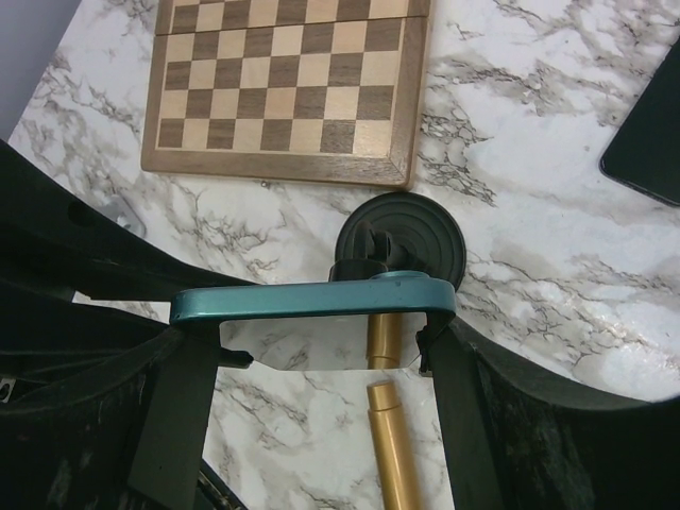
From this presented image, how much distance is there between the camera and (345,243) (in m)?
0.365

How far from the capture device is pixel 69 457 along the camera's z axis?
2.48 inches

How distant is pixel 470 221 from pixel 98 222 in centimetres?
29.1

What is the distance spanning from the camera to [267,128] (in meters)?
0.391

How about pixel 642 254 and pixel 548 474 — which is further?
pixel 642 254

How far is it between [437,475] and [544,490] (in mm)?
330

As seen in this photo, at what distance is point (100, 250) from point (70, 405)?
7.6 centimetres

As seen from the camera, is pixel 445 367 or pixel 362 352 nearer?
pixel 445 367

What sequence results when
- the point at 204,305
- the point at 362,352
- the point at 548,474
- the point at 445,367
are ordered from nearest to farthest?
the point at 548,474 < the point at 204,305 < the point at 445,367 < the point at 362,352

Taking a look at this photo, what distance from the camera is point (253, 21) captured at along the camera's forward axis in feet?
1.309

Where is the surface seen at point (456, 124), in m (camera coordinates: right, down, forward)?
(0.098, -0.115, 0.360)

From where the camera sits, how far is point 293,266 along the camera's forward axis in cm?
40.6

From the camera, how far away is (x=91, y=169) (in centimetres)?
49.6

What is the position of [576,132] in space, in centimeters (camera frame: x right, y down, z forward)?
(18.6, -10.0, 32.9)

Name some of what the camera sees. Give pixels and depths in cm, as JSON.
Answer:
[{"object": "brass-coloured rod", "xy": [391, 446], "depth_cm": 34.0}, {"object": "teal phone", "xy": [319, 301], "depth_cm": 9.2}, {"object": "chessboard", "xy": [287, 85], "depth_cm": 38.5}]

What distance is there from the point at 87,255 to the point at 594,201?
34.1 cm

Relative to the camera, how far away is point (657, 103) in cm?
30.7

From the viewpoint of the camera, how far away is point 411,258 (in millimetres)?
354
